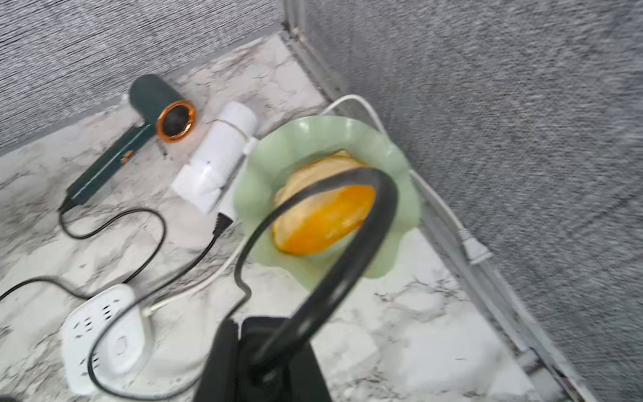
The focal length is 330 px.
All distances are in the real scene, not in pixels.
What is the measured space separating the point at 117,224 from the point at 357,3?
0.50 m

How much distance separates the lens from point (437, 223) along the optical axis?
47.8cm

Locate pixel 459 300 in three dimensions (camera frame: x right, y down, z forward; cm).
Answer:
(15.8, 10.7, 44.3)

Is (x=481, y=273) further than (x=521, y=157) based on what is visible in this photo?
Yes

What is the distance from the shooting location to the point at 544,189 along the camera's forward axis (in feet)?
1.20

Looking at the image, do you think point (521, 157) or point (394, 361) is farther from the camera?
point (394, 361)

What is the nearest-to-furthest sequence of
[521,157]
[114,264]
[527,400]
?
[521,157] → [527,400] → [114,264]

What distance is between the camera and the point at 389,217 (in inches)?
3.28

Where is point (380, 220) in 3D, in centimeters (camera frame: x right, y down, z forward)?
(1.3, 0.4, 8.2)

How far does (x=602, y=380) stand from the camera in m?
0.41

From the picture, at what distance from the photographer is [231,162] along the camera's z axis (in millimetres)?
457

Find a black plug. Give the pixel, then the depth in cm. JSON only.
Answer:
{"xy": [260, 373], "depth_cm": 7.7}

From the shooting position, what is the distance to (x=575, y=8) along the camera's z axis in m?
0.27

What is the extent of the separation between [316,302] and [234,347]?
0.085ft

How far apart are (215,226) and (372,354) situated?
0.815 feet

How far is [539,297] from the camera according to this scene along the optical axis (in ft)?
1.45

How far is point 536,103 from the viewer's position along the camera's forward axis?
12.94 inches

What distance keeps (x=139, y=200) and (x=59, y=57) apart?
26.7 centimetres
